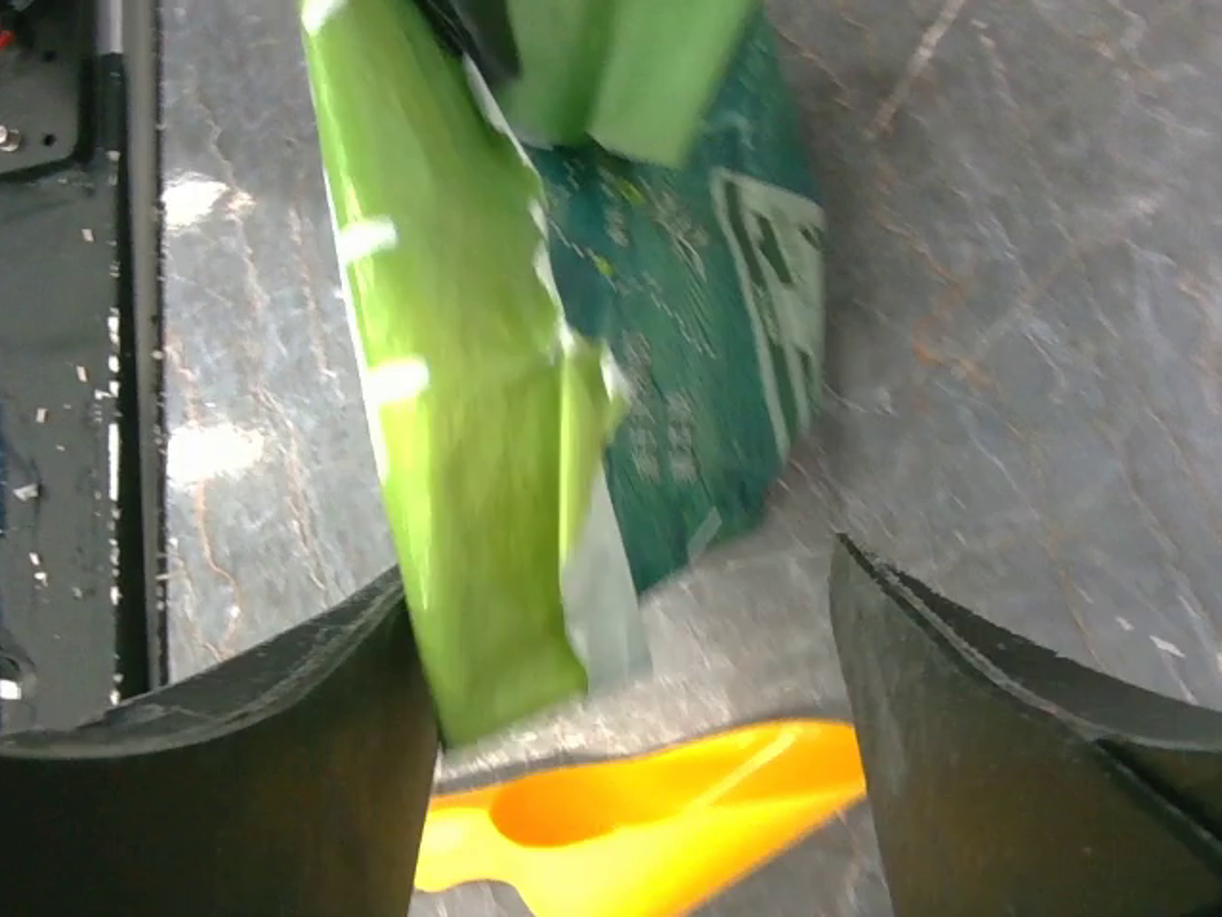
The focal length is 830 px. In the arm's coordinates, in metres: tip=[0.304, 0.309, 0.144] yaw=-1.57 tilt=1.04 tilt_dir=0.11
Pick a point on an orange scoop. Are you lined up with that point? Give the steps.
Orange scoop: pixel (617, 839)
Going straight down, the gripper lands at: (646, 557)
Offset right in the picture ≈ -0.023 m
Offset up in the picture ≈ -0.072 m
Picture right, in the arm's axes = (cos(yaw), sin(yaw)) = (cos(-1.57), sin(-1.57)) = (0.001, -1.000)
Picture up, in the arm's axes = (-sin(yaw), cos(yaw)) = (1.000, 0.001)
Move = offset right * picture right + offset up * picture up = -0.023 * (0.001, -1.000) + (-0.072) * (1.000, 0.001) = (-0.072, 0.023) m
Target = tip + move = (0.304, 0.309) + (-0.072, 0.023) = (0.232, 0.332) m
Length of the move = sqrt((-0.072)^2 + 0.023^2) = 0.076 m
Lined up (within 0.02 m)? 0.076 >= 0.02, so no
